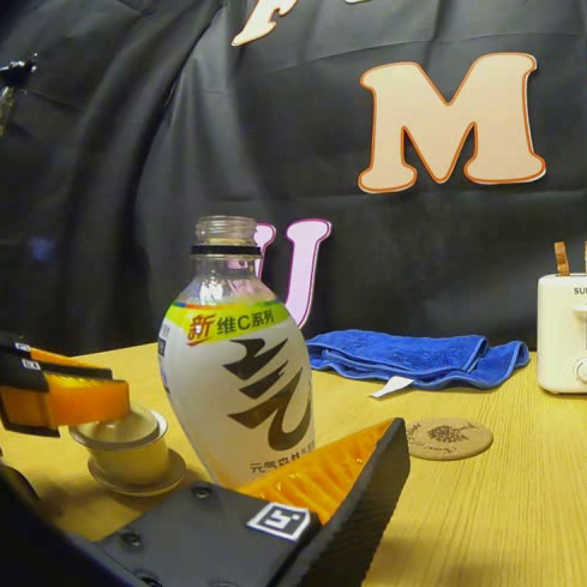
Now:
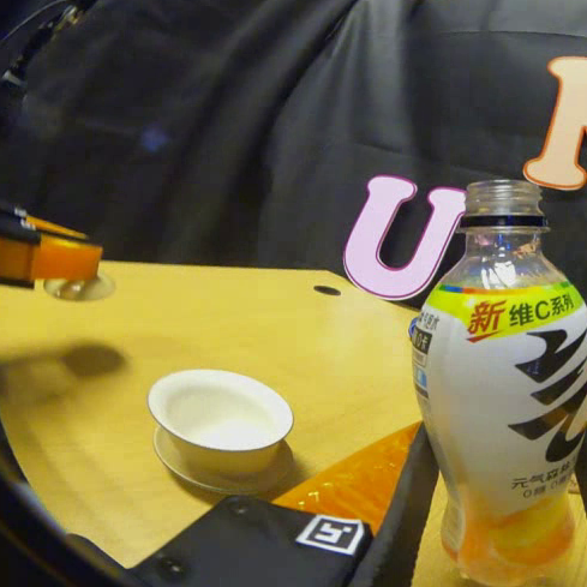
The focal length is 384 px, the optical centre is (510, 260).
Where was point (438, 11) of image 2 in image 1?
[259, 54]
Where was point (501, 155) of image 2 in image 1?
[338, 175]
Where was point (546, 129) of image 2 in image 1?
[370, 139]
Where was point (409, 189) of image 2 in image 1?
[269, 231]
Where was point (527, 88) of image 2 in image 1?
[347, 106]
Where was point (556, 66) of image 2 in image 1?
[367, 79]
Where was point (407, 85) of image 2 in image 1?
[244, 132]
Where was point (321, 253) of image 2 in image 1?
hidden
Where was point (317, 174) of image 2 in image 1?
[189, 237]
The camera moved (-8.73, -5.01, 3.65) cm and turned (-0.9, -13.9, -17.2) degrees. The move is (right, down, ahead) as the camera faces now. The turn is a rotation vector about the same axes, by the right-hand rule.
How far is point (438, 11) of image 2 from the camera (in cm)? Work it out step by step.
Match in image 1: (259, 54)
Lens distortion: too large to triangulate
Estimated depth: about 87.2 cm
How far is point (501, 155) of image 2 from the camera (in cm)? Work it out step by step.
Match in image 1: (338, 175)
Lens distortion: too large to triangulate
Estimated depth: about 77.6 cm
